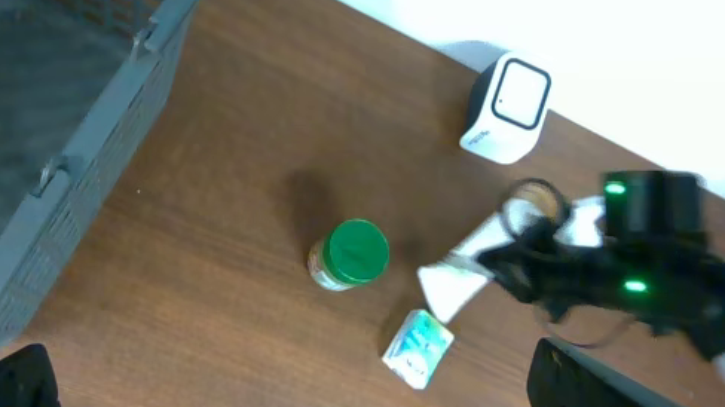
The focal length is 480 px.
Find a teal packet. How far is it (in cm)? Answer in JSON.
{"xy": [421, 343], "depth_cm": 54.7}
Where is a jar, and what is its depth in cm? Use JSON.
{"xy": [348, 257], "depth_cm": 49.9}
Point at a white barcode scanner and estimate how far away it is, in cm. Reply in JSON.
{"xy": [513, 83], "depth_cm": 64.1}
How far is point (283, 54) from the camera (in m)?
0.652
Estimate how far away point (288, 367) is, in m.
0.528
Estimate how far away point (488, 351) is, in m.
0.595
